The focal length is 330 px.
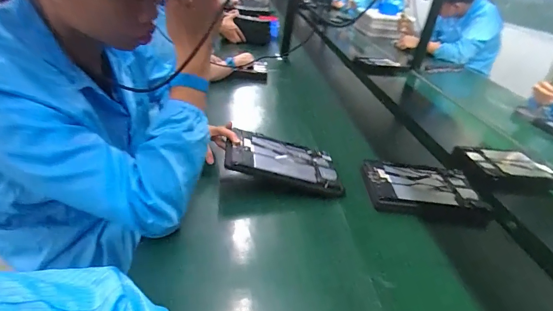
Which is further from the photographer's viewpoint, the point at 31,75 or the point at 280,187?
the point at 280,187

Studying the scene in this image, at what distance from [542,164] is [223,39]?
1.457 m

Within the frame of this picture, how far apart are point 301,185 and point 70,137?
39.0cm

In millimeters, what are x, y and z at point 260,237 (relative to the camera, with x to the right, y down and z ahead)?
(-27, 141, 567)

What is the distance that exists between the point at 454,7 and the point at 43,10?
2.220 m

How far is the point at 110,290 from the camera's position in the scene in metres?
0.311

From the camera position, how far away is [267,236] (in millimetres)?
568

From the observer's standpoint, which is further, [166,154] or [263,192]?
[263,192]

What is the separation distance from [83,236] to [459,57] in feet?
6.454

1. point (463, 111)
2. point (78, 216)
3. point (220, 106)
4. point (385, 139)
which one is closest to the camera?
point (78, 216)

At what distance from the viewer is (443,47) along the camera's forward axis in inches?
74.43

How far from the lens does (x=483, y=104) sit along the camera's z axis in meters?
1.934

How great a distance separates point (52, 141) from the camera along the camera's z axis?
44.5 centimetres

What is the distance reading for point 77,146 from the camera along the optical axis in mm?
459

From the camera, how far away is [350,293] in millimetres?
480

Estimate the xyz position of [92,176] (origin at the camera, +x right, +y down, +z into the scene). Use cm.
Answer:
(-25.8, 2.9, 46.1)

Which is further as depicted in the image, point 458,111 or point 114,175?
point 458,111

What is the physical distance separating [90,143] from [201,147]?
0.154 metres

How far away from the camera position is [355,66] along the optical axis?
5.207 feet

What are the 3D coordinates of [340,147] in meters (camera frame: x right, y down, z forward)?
(0.270, -0.035, 1.383)

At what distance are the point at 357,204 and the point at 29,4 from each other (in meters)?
0.626

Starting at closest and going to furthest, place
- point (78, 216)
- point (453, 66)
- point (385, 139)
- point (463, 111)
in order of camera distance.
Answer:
point (78, 216), point (385, 139), point (453, 66), point (463, 111)

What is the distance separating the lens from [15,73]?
1.437 feet
